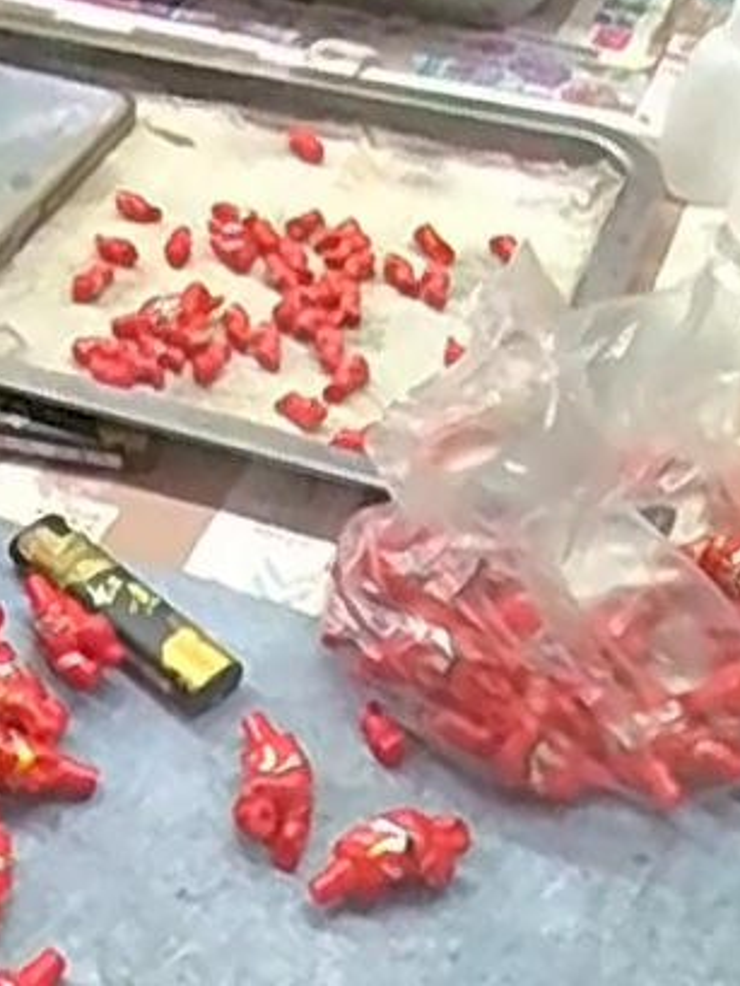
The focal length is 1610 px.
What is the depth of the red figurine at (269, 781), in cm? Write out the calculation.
Endpoints: (253, 710), (289, 872)
True span ≈ 4.2 cm
Apparent span = √((289 - 253)² + (872 - 710)²) = 166 px
Distance from the camera = focal length × true span / apparent span = 1610 × 4.2 / 166 = 40.7 cm
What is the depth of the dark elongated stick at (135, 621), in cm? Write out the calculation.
Endpoints: (28, 523), (225, 698)
True span ≈ 7.3 cm
Apparent span = √((225 - 28)² + (698 - 523)²) = 264 px
Distance from the camera = focal length × true span / apparent span = 1610 × 7.3 / 264 = 44.5 cm
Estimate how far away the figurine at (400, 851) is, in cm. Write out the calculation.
Endpoints: (312, 879), (471, 845)
True span ≈ 3.9 cm
Apparent span = √((471 - 312)² + (879 - 845)²) = 163 px
Distance from the camera = focal length × true span / apparent span = 1610 × 3.9 / 163 = 38.5 cm
